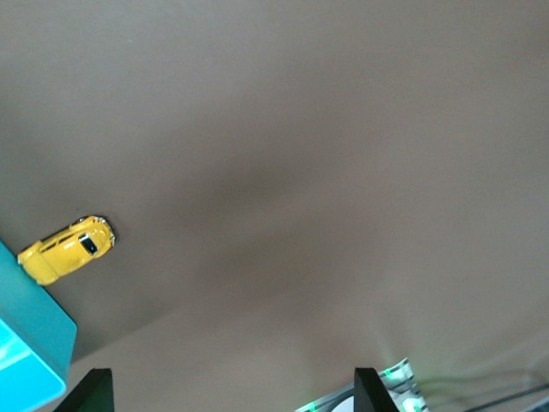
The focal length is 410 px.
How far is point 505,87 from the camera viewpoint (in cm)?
50.7

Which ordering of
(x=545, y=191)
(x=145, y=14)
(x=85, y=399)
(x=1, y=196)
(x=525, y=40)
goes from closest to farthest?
(x=85, y=399) → (x=145, y=14) → (x=1, y=196) → (x=525, y=40) → (x=545, y=191)

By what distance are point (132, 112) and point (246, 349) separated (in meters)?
0.35

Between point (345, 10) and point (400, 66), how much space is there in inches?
3.58

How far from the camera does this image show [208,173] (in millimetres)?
471

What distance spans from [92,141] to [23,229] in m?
0.13

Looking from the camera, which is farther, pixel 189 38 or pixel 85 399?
pixel 189 38

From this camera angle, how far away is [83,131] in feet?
1.40

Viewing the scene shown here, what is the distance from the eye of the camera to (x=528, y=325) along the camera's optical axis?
26.33 inches

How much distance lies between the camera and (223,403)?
603 mm

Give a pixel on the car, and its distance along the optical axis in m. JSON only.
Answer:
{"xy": [67, 250], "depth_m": 0.437}

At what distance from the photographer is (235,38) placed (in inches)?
16.76

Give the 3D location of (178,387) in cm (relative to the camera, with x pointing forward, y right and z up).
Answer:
(57.5, -13.9, -26.3)

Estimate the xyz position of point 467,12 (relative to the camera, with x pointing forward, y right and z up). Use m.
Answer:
(0.465, 0.213, 0.215)

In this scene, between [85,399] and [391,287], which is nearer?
[85,399]

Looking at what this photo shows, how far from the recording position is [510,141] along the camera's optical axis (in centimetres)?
53.6

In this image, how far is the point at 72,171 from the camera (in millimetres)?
440

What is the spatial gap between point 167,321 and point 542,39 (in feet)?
1.89
